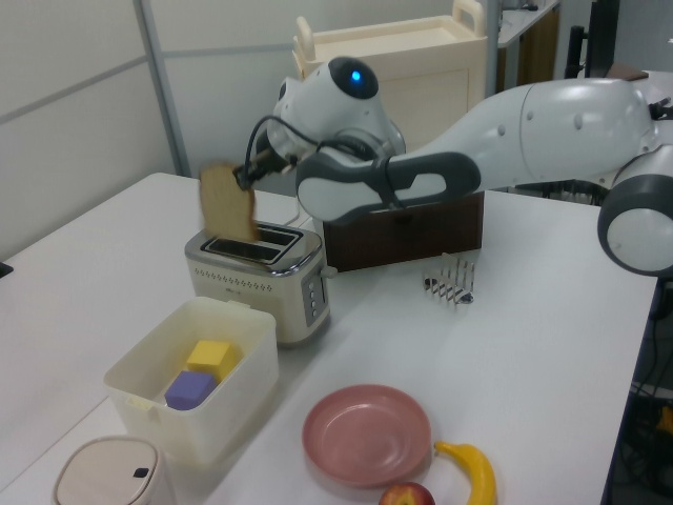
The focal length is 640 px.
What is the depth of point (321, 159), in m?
0.815
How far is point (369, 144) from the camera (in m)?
0.843
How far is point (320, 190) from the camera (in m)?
0.808
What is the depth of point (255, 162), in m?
1.002
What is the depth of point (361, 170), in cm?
77.6
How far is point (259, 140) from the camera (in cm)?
98.1
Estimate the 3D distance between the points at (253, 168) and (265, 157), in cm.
4.0
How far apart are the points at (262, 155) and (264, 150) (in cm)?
1.0
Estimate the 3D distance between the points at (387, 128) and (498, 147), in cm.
20.1
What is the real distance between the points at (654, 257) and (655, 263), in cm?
0.9
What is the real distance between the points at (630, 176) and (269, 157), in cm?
52.2
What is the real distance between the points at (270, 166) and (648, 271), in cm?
56.4
